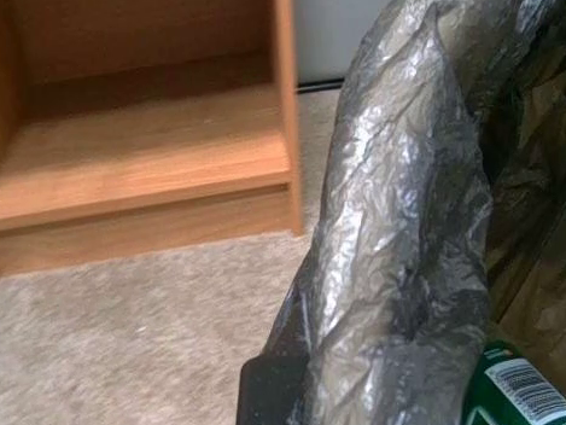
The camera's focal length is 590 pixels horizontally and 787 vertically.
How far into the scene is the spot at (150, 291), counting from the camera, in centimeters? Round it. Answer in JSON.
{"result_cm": 69}
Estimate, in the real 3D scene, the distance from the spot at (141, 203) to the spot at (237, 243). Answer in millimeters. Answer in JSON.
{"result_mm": 123}
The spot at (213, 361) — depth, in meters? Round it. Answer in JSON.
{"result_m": 0.61}
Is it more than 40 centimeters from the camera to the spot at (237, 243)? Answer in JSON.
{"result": true}
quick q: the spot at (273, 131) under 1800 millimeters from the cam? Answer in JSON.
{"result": true}
